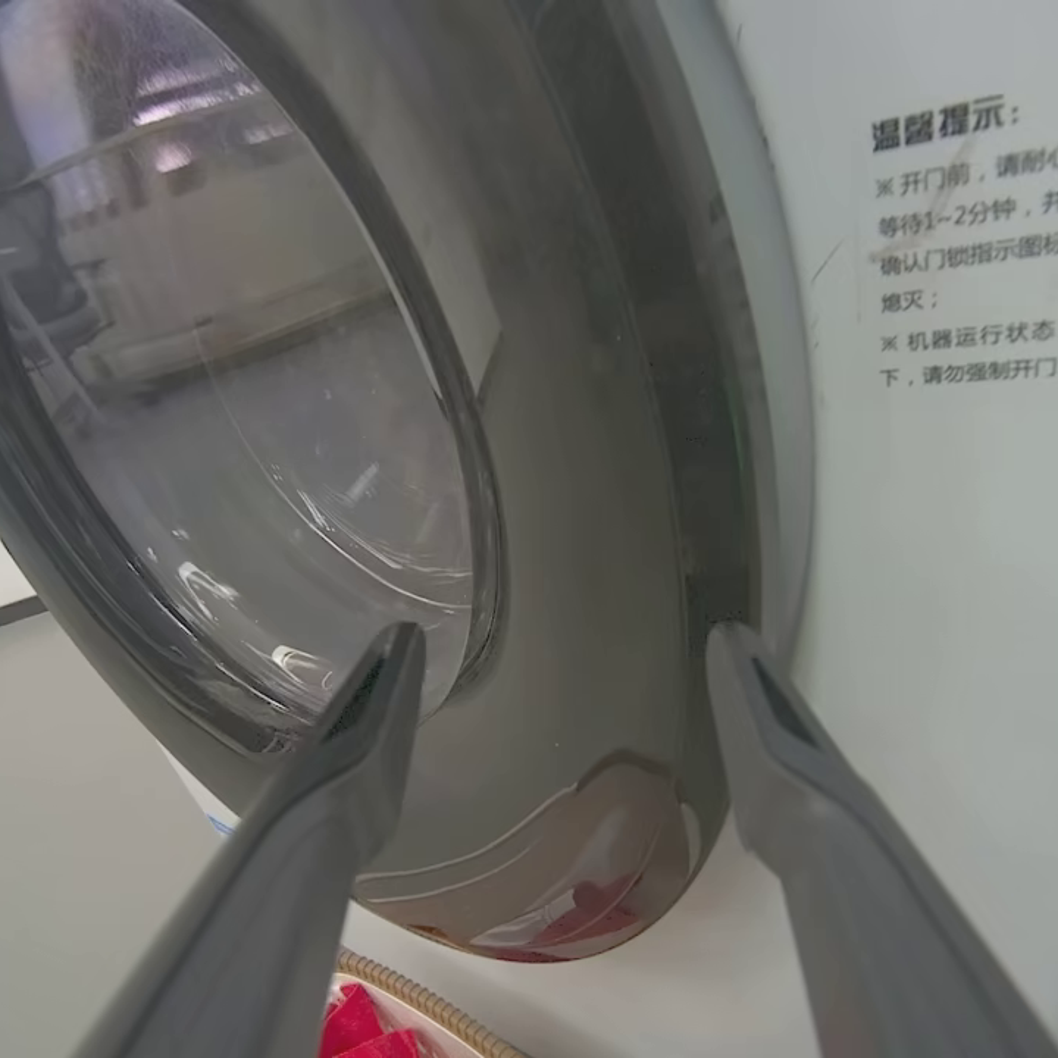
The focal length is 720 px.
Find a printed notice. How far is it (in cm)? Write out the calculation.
Position in the image: (972, 203)
Edges: (963, 383), (968, 100)
Size in the image = √((968 - 963)² + (383 - 100)²) = 283 px
Physical size ≈ 4.9 cm
Distance = focal length · physical size / size in the image = 720 · 4.9 / 283 = 12.5 cm
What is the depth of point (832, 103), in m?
0.133
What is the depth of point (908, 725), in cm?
18.6
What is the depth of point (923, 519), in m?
0.160
